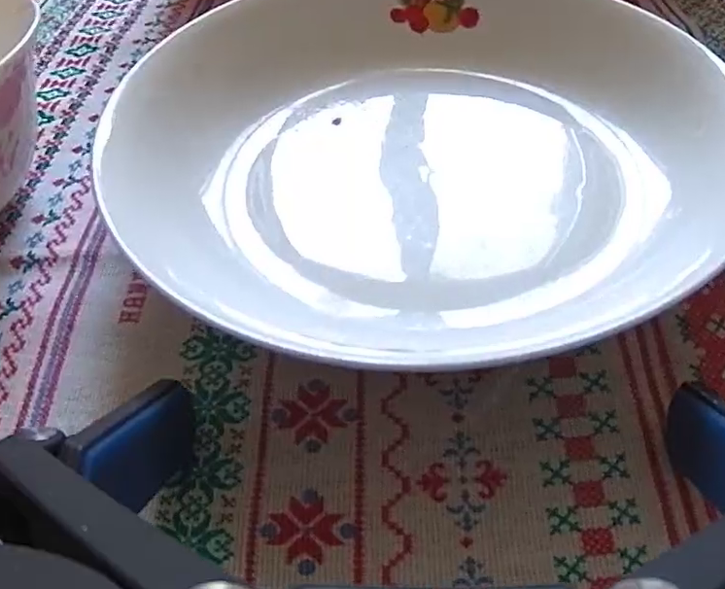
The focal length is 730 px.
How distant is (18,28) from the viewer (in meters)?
0.202

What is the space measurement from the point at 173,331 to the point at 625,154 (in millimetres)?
140

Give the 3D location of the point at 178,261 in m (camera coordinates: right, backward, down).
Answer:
(-0.041, -0.159, -0.007)

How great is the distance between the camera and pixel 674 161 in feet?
0.626

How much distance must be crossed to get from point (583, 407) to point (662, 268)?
37 mm

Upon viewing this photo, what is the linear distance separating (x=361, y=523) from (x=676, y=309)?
0.313ft

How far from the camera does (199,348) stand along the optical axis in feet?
0.575

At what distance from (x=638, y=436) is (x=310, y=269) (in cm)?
9.1

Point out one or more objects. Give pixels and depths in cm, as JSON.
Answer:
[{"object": "white plate", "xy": [430, 167], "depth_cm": 21.5}, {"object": "patterned tablecloth", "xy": [440, 497], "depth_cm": 14.5}]

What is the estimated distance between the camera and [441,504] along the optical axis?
0.472 feet

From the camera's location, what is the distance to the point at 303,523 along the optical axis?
0.470 ft

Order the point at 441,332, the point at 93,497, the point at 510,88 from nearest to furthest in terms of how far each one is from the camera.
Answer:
the point at 93,497 → the point at 441,332 → the point at 510,88

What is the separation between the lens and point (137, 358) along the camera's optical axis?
0.570 ft

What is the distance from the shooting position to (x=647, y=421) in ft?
0.497

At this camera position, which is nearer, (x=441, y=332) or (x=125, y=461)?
(x=125, y=461)

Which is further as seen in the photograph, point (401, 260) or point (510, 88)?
point (510, 88)

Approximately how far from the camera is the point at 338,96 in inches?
9.37

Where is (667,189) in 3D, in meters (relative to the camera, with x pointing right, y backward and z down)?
(0.084, -0.187, -0.028)
